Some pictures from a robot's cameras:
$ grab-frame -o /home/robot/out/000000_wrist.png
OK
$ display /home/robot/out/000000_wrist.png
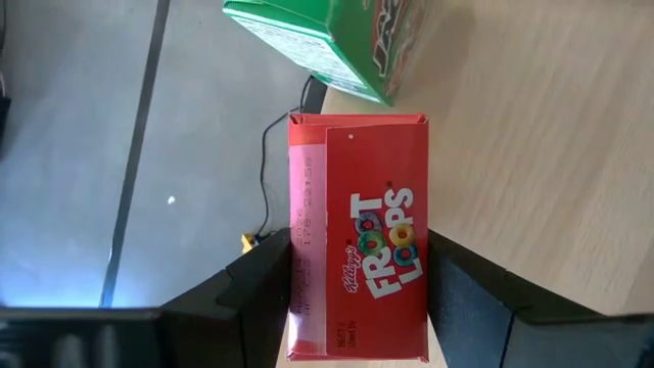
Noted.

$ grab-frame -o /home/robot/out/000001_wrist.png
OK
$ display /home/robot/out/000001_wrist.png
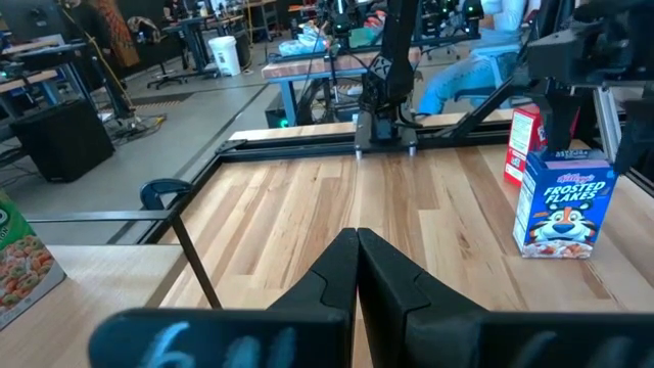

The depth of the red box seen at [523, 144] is 48.4 cm.
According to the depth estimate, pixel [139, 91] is 552.7 cm from the camera.
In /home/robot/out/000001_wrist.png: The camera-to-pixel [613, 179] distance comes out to 32.9 cm.
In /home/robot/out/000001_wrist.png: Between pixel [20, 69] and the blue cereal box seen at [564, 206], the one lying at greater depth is pixel [20, 69].
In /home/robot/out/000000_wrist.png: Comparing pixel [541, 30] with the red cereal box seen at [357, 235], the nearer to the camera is the red cereal box seen at [357, 235].
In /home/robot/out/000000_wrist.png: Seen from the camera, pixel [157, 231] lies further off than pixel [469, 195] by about 139.8 cm.
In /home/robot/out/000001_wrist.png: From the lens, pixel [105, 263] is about 26.2 cm away.
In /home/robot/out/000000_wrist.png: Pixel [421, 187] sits 8.7 cm from the camera.
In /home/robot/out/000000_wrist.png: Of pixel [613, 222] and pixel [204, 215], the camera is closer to pixel [613, 222].
